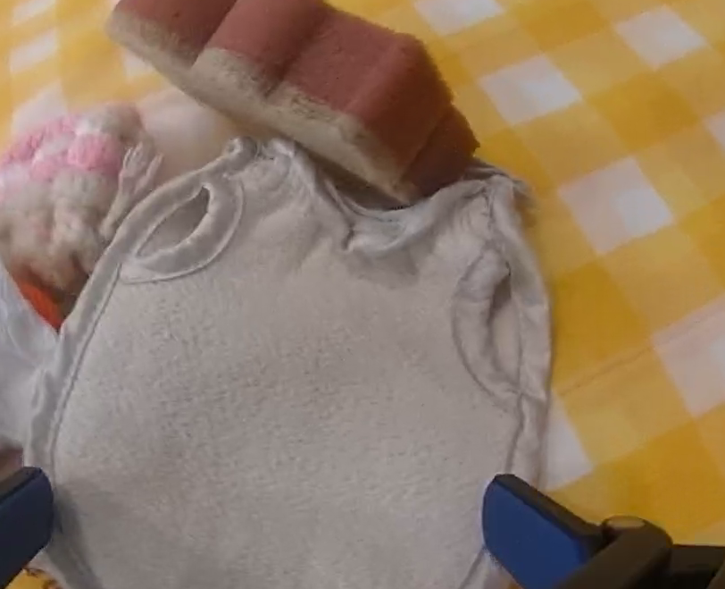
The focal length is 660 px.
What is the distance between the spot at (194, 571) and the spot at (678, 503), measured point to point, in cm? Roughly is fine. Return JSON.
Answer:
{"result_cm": 12}
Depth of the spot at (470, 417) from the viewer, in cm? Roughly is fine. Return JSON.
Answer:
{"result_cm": 16}
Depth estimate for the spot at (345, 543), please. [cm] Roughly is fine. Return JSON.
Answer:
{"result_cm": 13}
